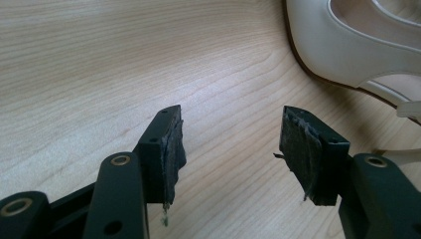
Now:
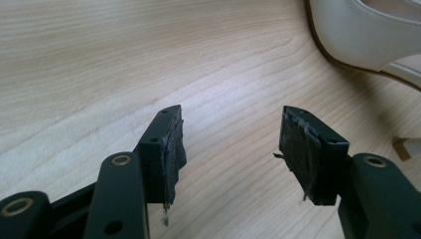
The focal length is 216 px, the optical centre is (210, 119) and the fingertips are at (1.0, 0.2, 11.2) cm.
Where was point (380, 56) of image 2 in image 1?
[359, 74]
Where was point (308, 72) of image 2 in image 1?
[288, 88]
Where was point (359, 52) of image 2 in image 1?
[338, 68]
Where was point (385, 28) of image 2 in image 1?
[362, 46]
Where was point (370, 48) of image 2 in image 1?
[348, 65]
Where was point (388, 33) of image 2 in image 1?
[365, 52]
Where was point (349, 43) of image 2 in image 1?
[328, 58]
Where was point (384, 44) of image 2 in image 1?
[361, 62]
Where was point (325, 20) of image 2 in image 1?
[303, 35]
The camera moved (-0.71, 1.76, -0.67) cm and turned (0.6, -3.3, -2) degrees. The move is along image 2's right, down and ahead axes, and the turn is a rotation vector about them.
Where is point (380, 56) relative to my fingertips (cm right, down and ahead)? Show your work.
Same point in image 1: (359, 74)
Lens distortion: small
With the camera's turn undone = (359, 74) rotated by (-0.6, 3.3, 2) degrees = (379, 80)
Parallax in y = 80 - 56 = 24 px
Pixels from centre = 80 - 119 = -39 px
Depth = (focal length · move down - pixels from centre · move ahead) / parallax = (216 · 1.76 - (-39) · (-0.67)) / 24 = (380.16 - 26.13) / 24 = 354.03 / 24 = 14.8 cm
Right of the camera ≈ 11.8 cm
Down from the camera ≈ -4.4 cm
Offset = (right, down, depth) - fingertips = (11.8, -4.4, 14.8) - (1.0, 0.2, 11.2) = (10.8, -4.6, 3.6) cm
Between the fingers? no
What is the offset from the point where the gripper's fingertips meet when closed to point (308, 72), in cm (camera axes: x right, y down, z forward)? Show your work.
Same point in image 1: (288, 88)
Lens distortion: small
With the camera's turn undone = (288, 88) rotated by (-0.6, 3.3, 2) degrees = (303, 93)
Parallax in y = 93 - 72 = 21 px
Pixels from centre = 93 - 119 = -26 px
Depth = (focal length · move down - pixels from centre · move ahead) / parallax = (216 · 1.76 - (-26) · (-0.67)) / 21 = (380.16 - 17.42) / 21 = 362.74 / 21 = 17.3 cm
Right of the camera = (x - centre x) · depth / focal length = (308 - 210) · 17.3 / 216 = 7.8 cm
Down from the camera = (y - centre y) · depth / focal length = (72 - 119) · 17.3 / 216 = -3.8 cm
Offset = (right, down, depth) - fingertips = (7.8, -3.8, 17.3) - (1.0, 0.2, 11.2) = (6.8, -4.0, 6.1) cm
Between the fingers? no
